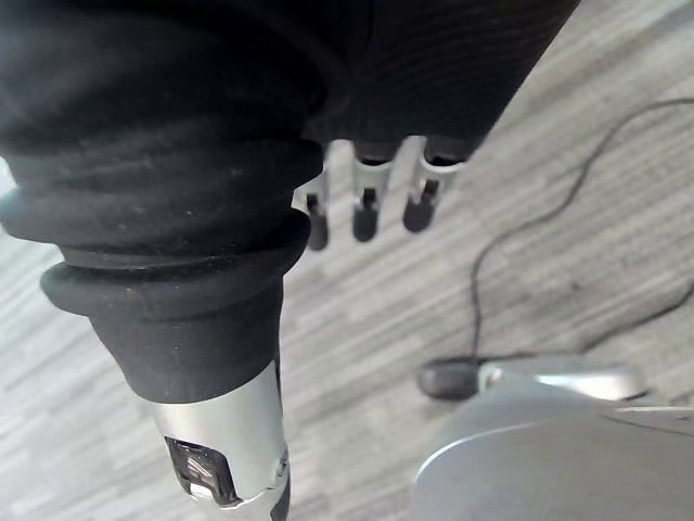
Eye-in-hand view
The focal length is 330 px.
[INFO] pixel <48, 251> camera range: 92.2cm
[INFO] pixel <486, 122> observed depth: 10.0cm
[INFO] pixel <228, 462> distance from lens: 8.7cm
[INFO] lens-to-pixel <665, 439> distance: 10.5cm
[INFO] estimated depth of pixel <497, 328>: 51.0cm
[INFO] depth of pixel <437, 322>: 54.0cm
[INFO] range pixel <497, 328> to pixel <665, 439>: 42.9cm
